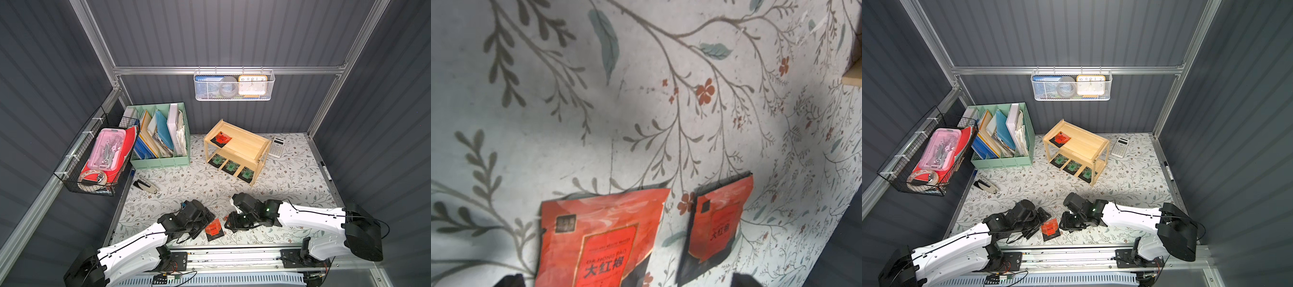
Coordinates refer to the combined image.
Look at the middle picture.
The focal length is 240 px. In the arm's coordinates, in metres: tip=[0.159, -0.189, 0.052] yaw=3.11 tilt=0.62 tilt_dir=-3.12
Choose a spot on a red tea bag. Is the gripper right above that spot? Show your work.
Red tea bag: at (596, 255)
Going straight down, the gripper lands at: (581, 228)
Error right in the image ≈ 0.007 m
Error up in the image ≈ -0.020 m
Image right, in the arm's axes = (cos(yaw), sin(yaw)) = (cos(3.11), sin(3.11)) = (-1.000, 0.032)
Image up, in the arm's axes = (-sin(yaw), cos(yaw)) = (-0.032, -1.000)
Move = error right × image right + error up × image up = 0.007 × (-1.000, 0.032) + (-0.020) × (-0.032, -1.000) = (-0.006, 0.020) m
Target = tip + move = (0.159, -0.189) + (-0.006, 0.020) = (0.153, -0.169) m
Distance to move = √((-0.006)² + 0.020²) = 0.021 m
Lined up (within 0.02 m)? 0.021 ≥ 0.02, so no
